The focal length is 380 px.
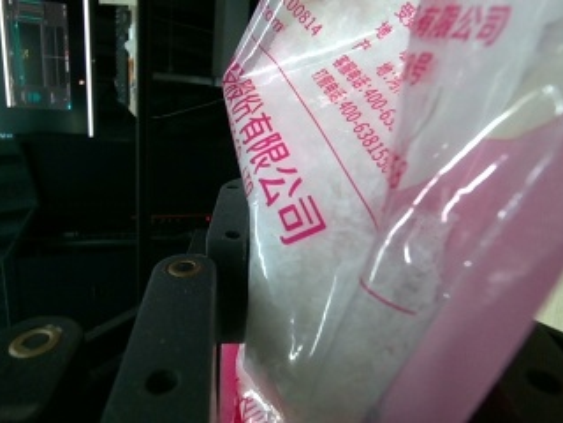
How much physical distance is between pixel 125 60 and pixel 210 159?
587 mm

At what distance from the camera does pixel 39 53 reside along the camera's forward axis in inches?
56.92

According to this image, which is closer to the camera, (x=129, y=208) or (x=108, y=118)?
(x=108, y=118)

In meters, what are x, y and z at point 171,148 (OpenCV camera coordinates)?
(-0.504, -0.286, 1.742)

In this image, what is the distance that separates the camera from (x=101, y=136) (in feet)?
5.47

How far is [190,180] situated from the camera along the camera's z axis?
1833mm

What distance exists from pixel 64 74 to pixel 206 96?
58.6 cm

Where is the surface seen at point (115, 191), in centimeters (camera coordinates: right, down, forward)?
(-77.4, -9.4, 176.3)

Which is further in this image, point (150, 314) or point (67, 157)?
point (67, 157)

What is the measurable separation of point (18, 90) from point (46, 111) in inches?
4.62

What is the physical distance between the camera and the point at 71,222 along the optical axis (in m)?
1.77

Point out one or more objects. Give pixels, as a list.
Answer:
- bag (394, 230)

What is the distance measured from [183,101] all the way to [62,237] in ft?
2.70

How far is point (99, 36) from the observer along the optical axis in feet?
5.00

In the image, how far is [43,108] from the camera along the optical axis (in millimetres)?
1508

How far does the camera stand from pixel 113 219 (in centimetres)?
181.9

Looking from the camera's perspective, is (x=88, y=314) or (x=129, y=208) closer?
(x=88, y=314)

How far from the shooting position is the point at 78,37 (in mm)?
1472
